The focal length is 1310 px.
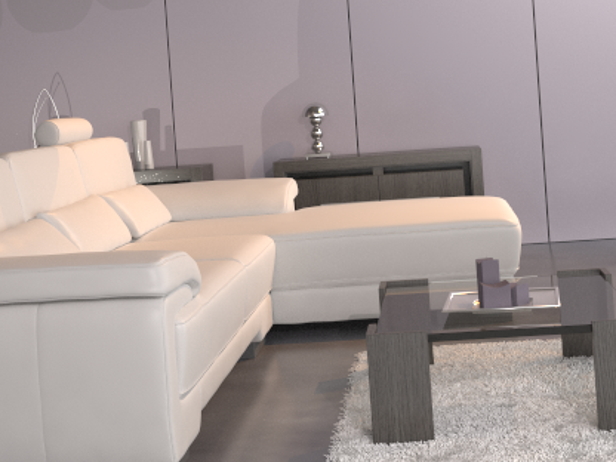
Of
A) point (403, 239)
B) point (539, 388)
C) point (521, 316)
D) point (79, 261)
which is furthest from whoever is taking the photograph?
point (403, 239)

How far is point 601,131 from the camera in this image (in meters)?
6.99

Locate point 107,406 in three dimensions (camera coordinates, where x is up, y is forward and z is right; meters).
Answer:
(-0.39, 3.01, -0.45)

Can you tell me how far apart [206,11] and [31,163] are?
120 inches

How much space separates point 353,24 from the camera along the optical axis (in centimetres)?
706

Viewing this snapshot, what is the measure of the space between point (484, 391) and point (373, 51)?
12.0 ft

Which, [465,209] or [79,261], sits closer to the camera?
[79,261]

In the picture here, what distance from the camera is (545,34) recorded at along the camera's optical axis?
22.9ft

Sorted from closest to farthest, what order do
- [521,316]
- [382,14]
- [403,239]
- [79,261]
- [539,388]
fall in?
[79,261] → [521,316] → [539,388] → [403,239] → [382,14]

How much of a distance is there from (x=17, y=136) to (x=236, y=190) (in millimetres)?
2273

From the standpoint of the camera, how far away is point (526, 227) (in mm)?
7086

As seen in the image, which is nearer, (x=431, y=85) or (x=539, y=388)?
(x=539, y=388)

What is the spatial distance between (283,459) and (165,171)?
374 centimetres

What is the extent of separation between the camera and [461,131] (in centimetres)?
706

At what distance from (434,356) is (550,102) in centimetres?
308

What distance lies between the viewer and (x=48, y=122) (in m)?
4.91

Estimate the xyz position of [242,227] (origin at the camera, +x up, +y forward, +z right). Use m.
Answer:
(0.02, 4.91, -0.24)

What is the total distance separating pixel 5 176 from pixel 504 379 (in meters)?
1.60

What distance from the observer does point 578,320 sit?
3.27m

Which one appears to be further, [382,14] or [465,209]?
[382,14]

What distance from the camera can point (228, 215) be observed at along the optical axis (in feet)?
17.7

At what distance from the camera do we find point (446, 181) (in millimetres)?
6677

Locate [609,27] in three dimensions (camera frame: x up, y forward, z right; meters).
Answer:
(1.09, 6.93, 1.62)
